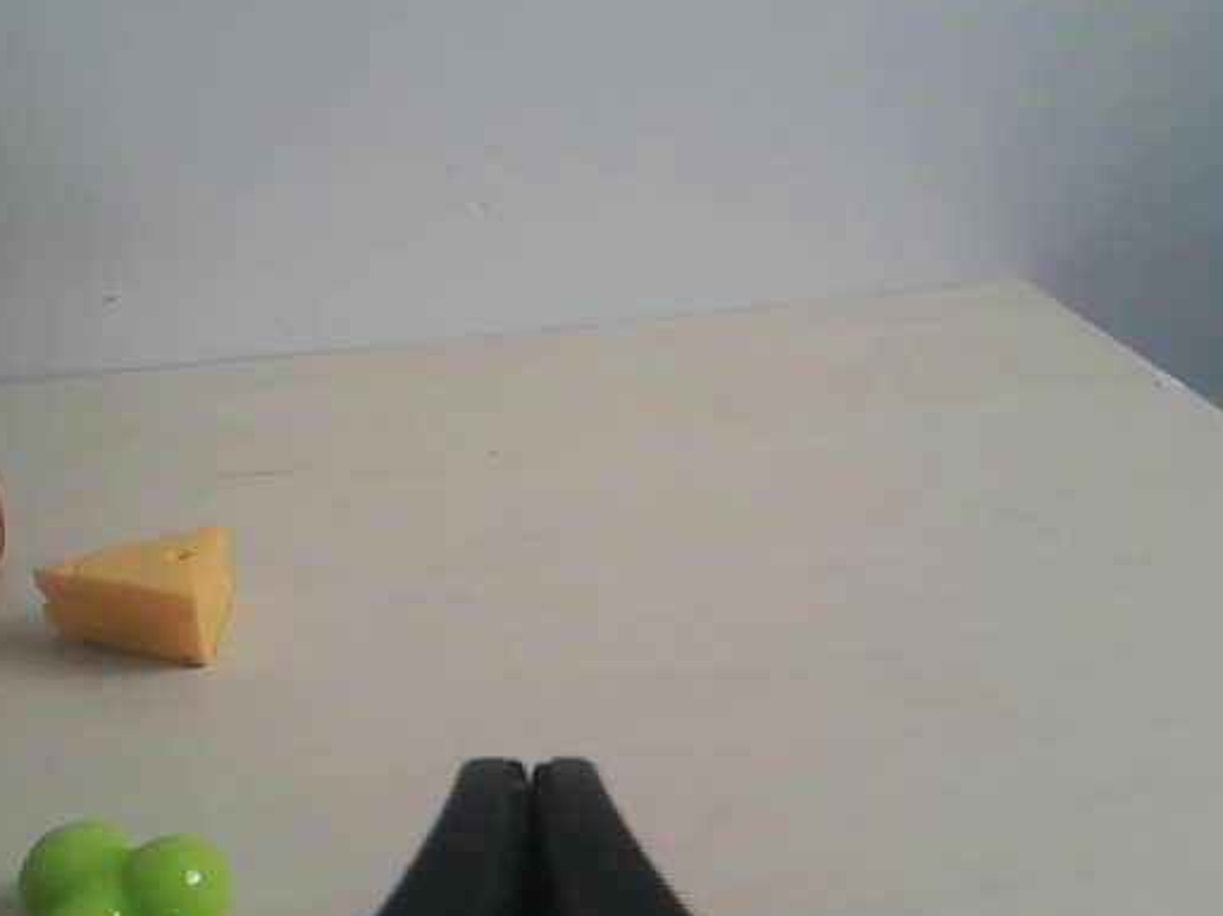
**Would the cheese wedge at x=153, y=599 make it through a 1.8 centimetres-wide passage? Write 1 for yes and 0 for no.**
0

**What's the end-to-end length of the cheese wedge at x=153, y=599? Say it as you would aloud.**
Seven centimetres.

